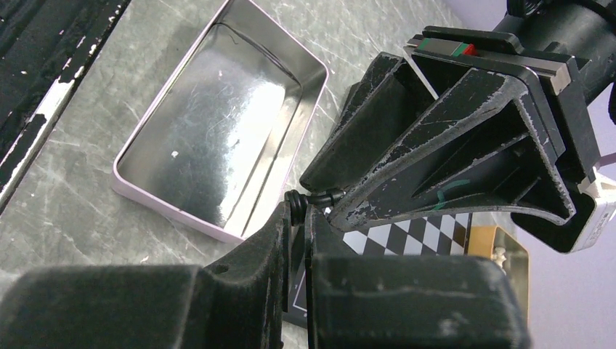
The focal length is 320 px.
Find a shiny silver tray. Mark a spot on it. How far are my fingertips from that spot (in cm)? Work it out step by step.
Where the fingertips would meet: at (301, 212), depth ~ 14.9 cm
Shiny silver tray: at (204, 160), depth ~ 27.6 cm
Forward = object depth - fingertip depth = 27.6 - 14.9 = 12.7 cm
Right of the fingertips ~ -9.0 cm
Down from the fingertips ~ -3.0 cm
Total distance = sqrt(forward**2 + right**2 + down**2) = sqrt(12.7**2 + (-9.0)**2 + (-3.0)**2) = 15.9 cm
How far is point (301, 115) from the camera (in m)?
0.33
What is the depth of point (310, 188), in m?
0.15
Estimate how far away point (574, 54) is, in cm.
12.8
